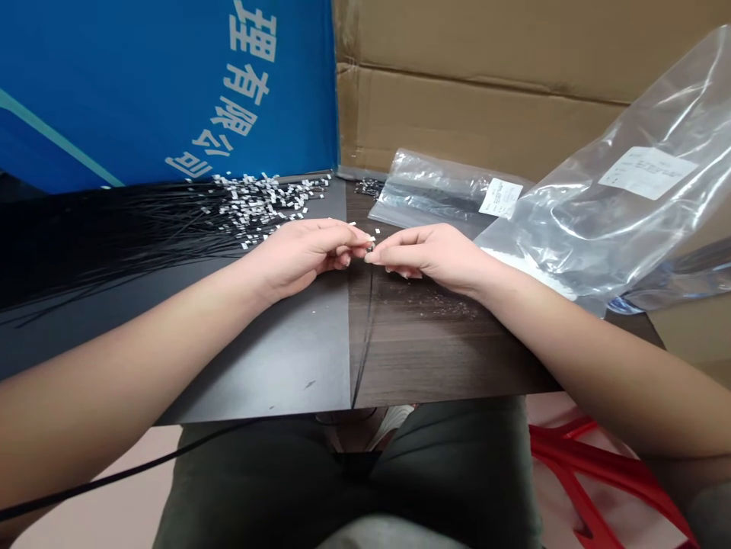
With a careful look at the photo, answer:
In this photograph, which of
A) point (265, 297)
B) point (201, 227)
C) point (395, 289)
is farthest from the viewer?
point (201, 227)

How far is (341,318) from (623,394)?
0.264 meters

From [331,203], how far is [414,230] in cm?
20.7

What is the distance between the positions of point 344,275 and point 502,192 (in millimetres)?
290

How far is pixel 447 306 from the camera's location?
28.9 cm

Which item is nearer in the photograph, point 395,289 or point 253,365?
point 253,365

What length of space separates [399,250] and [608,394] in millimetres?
242

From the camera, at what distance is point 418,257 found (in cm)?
21.9

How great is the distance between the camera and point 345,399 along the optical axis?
0.224 meters

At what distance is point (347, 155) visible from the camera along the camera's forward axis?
15.33 inches

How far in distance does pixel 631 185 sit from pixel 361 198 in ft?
1.135

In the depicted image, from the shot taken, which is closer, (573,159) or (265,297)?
(265,297)

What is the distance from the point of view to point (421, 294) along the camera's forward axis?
298mm

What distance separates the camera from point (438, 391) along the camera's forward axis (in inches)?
9.10

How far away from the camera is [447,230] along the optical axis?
0.756ft

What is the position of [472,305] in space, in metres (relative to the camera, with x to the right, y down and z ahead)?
(0.133, 0.050, 0.291)

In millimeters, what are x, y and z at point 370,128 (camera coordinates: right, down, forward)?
(8, -269, 342)

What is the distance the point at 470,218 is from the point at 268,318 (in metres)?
0.340

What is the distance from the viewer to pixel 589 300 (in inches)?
10.52

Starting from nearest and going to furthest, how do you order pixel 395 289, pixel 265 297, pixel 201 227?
pixel 265 297 < pixel 395 289 < pixel 201 227

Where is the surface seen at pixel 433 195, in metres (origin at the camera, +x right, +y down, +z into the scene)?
(0.107, -0.161, 0.368)

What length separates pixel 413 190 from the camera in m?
0.373

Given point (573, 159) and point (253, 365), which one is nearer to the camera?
point (253, 365)
